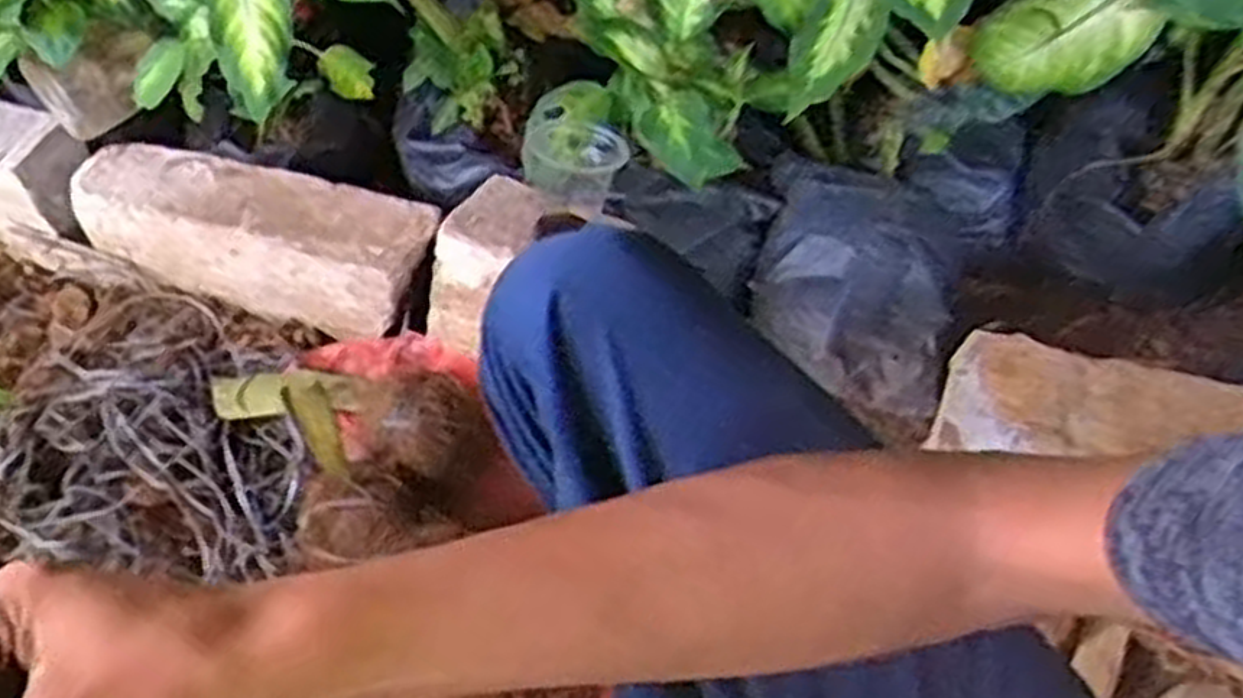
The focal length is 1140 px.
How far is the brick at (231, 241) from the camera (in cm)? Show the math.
Edges: (68, 194), (412, 278)
Real size ≈ 30.1 cm
Size in pixels = √((412 - 68)² + (278 - 194)²) = 354 px
Distance = focal length × real size / size in pixels = 1140 × 30.1 / 354 = 96.9 cm
